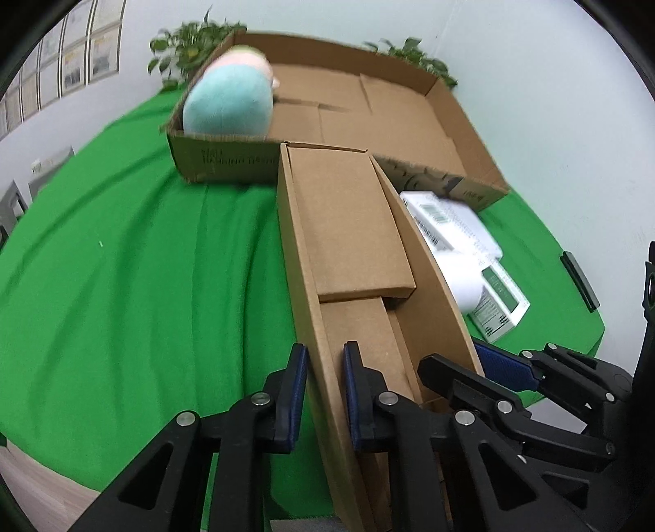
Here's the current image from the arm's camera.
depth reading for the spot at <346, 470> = 75 millimetres
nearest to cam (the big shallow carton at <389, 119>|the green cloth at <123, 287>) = the green cloth
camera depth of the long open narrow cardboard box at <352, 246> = 160 millimetres
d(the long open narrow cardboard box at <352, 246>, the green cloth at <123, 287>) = 180 millimetres
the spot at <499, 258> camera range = 273 millimetres
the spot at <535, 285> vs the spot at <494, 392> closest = the spot at <494, 392>
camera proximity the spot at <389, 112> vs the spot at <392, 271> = the spot at <392, 271>
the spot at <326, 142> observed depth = 306 millimetres
